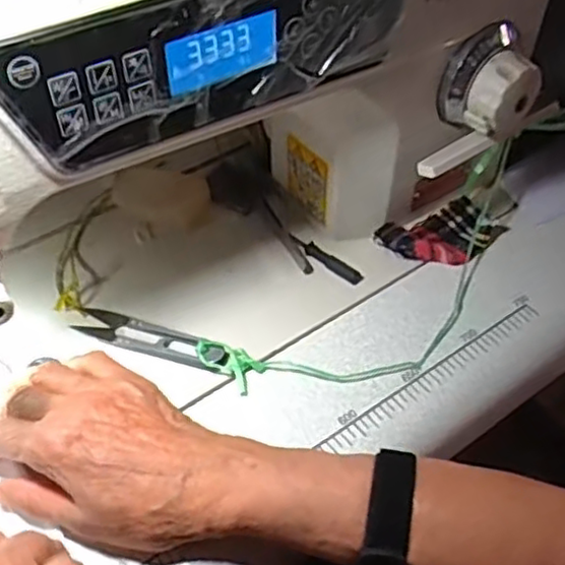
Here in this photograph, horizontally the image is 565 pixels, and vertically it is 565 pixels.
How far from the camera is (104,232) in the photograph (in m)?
0.494

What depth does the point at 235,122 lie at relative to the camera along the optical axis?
0.354 meters

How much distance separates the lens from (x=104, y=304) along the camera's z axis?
45.7 cm

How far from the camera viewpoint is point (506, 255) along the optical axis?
47.1 centimetres

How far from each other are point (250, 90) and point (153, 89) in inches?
2.03

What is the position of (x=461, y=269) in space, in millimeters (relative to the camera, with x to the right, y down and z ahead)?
(117, -8, 459)

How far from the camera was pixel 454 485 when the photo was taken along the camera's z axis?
32.8 centimetres

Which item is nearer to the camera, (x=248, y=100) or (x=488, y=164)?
(x=248, y=100)

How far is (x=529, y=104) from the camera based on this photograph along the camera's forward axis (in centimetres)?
43.0

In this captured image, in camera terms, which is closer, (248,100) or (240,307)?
(248,100)

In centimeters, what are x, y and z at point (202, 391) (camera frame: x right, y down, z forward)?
(-4.7, 6.4, 41.2)

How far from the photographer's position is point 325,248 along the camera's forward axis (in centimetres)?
47.6

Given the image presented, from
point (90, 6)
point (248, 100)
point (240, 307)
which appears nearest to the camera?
point (90, 6)

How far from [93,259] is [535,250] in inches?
11.54

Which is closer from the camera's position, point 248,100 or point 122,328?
point 248,100

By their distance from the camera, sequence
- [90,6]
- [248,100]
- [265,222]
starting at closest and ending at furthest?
1. [90,6]
2. [248,100]
3. [265,222]

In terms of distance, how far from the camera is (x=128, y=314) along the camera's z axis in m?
0.453

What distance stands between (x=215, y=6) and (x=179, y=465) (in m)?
0.203

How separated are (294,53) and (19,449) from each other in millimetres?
228

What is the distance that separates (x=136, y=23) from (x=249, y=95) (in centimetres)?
6.8

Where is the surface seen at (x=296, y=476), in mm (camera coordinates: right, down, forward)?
(7, 93, 330)

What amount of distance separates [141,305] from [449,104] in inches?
8.90

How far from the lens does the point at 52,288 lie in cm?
45.9
